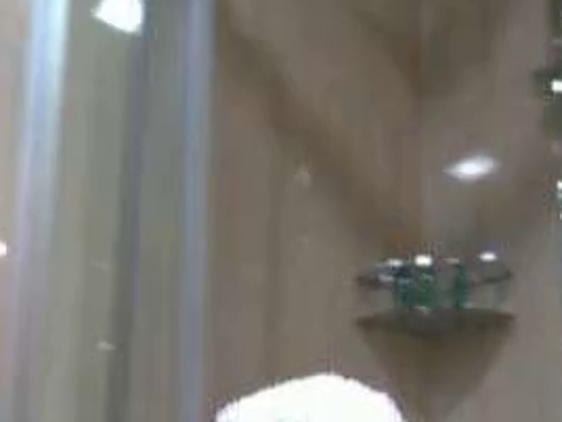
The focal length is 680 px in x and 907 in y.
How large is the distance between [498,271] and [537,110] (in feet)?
0.815

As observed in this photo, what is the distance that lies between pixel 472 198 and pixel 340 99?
1.050 feet

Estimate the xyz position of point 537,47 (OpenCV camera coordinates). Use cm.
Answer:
(50.9, -24.1, 134.5)

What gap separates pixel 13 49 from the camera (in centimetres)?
106.3

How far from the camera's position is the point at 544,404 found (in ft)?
3.981

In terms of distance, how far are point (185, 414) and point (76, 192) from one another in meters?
0.518

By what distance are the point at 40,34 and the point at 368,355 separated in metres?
0.724

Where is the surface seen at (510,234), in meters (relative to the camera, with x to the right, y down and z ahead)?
(0.459, 0.034, 1.339)

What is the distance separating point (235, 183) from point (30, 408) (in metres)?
0.470

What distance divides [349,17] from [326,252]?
409mm

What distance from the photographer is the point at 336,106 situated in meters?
1.420

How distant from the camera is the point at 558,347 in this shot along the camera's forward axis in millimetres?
1211

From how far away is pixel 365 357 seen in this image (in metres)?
1.330

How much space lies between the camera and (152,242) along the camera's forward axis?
0.673 metres

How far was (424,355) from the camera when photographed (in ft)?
4.662

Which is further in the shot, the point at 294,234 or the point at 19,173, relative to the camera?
the point at 294,234

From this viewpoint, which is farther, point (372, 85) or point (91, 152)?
point (372, 85)

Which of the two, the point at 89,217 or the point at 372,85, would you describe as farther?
the point at 372,85

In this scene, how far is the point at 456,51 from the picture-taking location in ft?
5.022

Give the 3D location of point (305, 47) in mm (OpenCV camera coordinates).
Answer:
(52, -246, 1403)

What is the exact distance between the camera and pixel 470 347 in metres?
1.370
